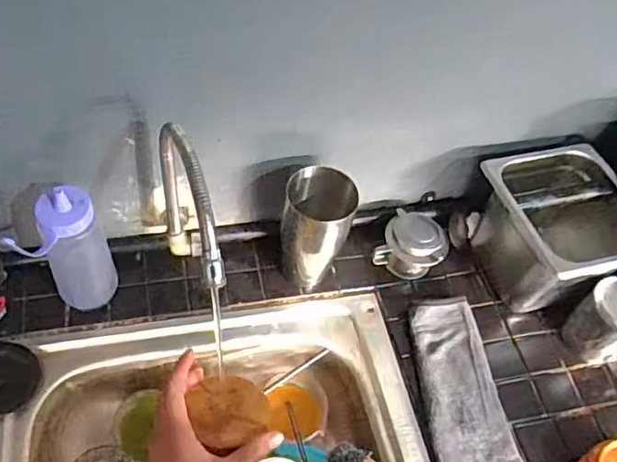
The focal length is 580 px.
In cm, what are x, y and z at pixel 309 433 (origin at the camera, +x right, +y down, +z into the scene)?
(0.0, 26.4, 76.2)

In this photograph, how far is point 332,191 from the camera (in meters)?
0.674

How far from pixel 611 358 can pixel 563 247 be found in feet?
0.524

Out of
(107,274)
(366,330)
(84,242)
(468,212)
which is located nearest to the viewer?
(84,242)

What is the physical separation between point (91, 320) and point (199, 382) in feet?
0.734

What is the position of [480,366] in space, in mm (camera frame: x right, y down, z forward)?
(210, 168, 744)

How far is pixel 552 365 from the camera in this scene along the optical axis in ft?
2.592

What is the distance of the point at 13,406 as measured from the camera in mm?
630

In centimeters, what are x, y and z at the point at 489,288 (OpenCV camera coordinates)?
(24.4, 7.8, 82.1)

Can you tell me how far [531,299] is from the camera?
0.761 meters

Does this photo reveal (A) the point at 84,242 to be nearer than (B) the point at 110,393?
Yes

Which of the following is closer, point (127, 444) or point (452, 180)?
point (127, 444)

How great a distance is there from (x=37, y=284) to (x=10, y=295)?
3.6cm

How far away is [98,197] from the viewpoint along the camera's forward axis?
0.671 metres

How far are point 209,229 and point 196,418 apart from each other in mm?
184

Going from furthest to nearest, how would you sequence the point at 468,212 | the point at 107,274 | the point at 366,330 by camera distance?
the point at 468,212 > the point at 366,330 > the point at 107,274

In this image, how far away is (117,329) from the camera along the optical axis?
0.708 metres

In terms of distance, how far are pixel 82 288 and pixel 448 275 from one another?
48.1 centimetres

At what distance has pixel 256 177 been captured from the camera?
2.342 ft

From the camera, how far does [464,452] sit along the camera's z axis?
2.219 feet

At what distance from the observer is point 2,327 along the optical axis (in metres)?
0.688

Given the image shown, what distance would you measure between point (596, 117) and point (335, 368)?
1.553ft
